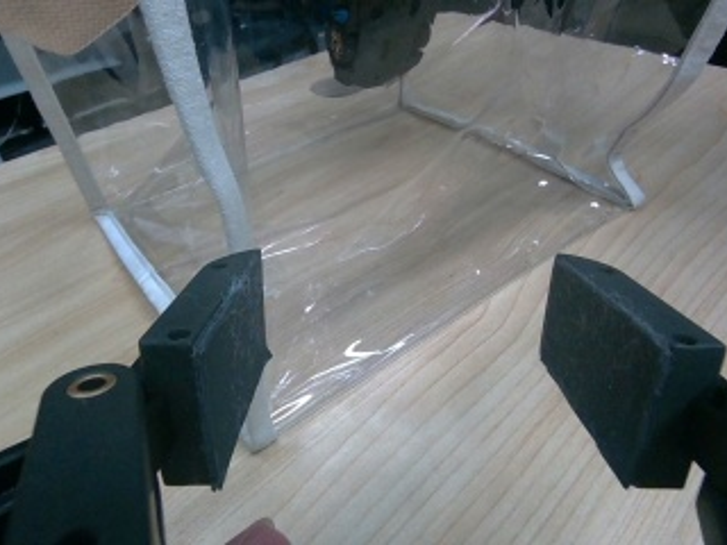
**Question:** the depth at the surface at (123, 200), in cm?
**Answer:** Roughly 31.3 cm.

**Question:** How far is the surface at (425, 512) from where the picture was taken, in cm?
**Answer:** Roughly 16.3 cm.

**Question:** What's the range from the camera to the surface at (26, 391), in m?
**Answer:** Roughly 0.207 m.

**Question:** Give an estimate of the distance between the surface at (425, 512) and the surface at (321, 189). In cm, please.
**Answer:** Roughly 20.6 cm.

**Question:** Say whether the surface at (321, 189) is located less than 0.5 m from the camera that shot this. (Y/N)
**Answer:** Y.

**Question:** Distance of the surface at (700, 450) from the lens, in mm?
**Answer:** Roughly 70 mm.

